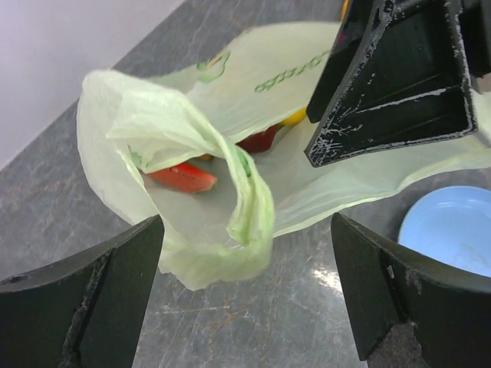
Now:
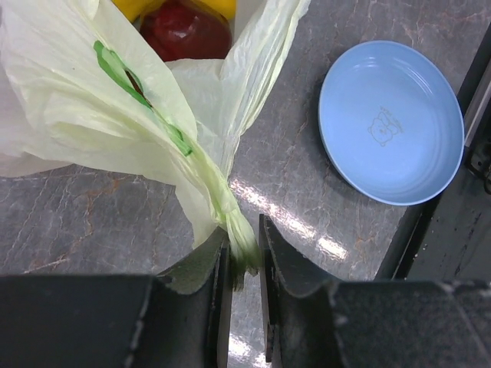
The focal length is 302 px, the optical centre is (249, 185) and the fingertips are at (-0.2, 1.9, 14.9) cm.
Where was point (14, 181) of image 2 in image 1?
[163, 313]
